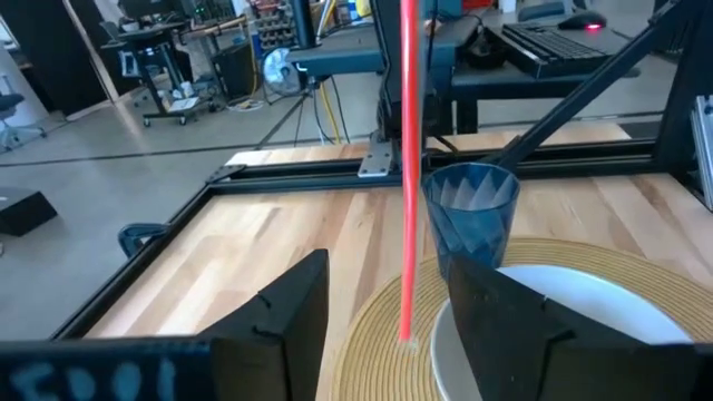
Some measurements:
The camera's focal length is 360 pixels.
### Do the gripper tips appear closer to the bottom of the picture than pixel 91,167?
yes

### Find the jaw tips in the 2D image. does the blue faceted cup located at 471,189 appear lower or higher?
higher

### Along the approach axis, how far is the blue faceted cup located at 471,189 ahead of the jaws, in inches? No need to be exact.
11 in

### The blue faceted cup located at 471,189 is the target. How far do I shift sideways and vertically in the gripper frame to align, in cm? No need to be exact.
right: 11 cm, then down: 6 cm

